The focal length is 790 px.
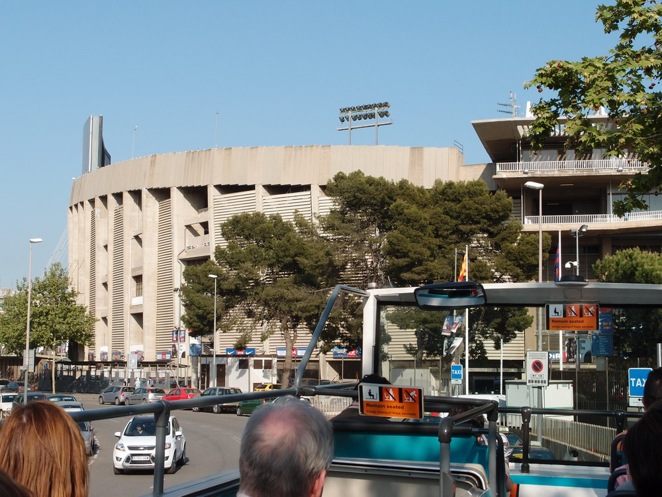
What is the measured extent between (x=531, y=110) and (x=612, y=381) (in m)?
5.44

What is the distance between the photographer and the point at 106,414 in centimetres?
313

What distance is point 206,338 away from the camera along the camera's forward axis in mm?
73750

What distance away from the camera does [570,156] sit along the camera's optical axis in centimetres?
5691

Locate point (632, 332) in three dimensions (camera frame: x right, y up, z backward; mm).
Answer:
(2450, -686, -6445)

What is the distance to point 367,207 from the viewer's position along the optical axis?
52.2m

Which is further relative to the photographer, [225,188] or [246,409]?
[225,188]

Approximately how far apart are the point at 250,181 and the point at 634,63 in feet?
194

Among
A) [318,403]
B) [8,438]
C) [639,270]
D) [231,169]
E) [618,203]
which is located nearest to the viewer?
[8,438]

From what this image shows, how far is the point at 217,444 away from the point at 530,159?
55369mm

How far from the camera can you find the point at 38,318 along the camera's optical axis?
66.8 m

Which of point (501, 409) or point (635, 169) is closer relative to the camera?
point (501, 409)

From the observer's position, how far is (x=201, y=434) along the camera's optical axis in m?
4.39

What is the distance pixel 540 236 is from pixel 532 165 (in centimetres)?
1286

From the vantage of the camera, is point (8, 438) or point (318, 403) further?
point (318, 403)

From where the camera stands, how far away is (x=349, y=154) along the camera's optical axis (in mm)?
64625

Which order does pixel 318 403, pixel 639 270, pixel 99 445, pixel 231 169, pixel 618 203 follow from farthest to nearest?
pixel 231 169 > pixel 639 270 > pixel 618 203 > pixel 318 403 > pixel 99 445

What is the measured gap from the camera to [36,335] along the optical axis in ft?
217

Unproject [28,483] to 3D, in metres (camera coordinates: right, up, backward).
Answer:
(-0.89, -0.69, -2.35)

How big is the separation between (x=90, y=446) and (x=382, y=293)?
3.99 metres

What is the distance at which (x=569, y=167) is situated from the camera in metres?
55.3

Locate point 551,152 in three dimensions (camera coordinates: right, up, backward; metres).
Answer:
(15.90, 6.94, -57.12)

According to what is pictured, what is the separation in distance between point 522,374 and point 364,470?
8.07 feet
